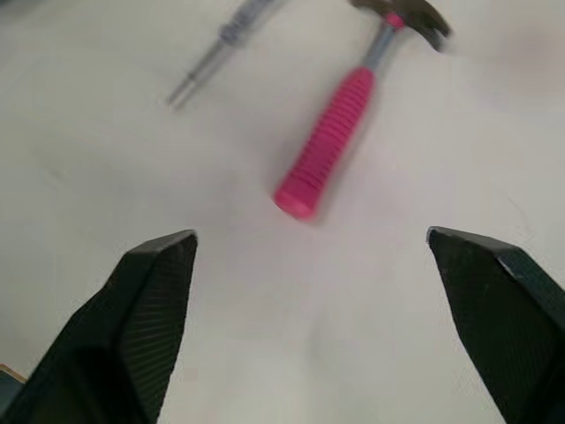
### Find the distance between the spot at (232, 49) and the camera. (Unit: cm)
About 22.1 centimetres

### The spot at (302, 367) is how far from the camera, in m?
About 0.156 metres

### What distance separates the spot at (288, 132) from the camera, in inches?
About 8.0 inches

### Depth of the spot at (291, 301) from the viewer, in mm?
About 166 millimetres

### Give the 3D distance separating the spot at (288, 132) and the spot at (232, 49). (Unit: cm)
About 7.0 centimetres

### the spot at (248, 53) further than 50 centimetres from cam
Nope

